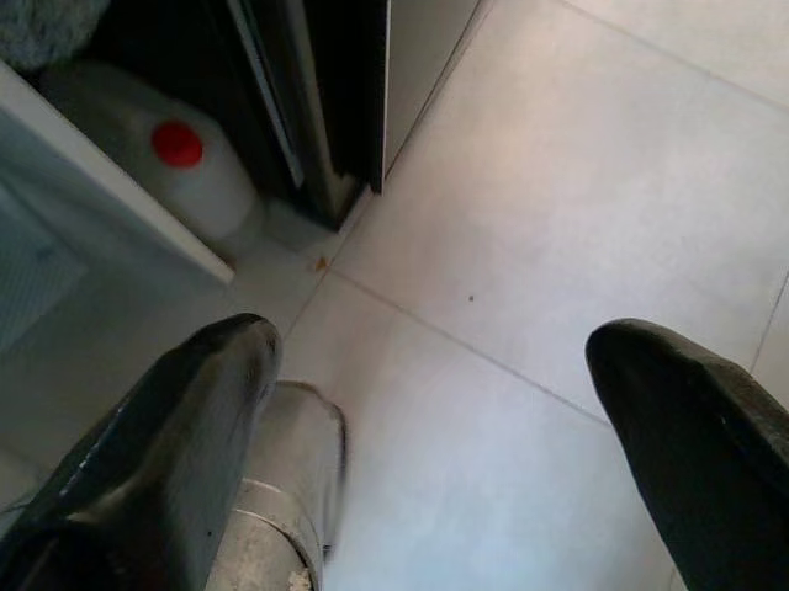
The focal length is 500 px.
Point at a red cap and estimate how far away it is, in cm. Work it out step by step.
Position in the image: (180, 147)
Edge pixels: (152, 144), (202, 144)
Size in the image = 202 − 152 = 50 px
True size ≈ 4.5 cm
Depth = focal length × true size ÷ size in the image = 500 × 4.5 ÷ 50 = 45.0 cm
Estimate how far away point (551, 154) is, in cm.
75.6
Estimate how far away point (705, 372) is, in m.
0.071
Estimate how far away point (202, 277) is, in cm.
68.4
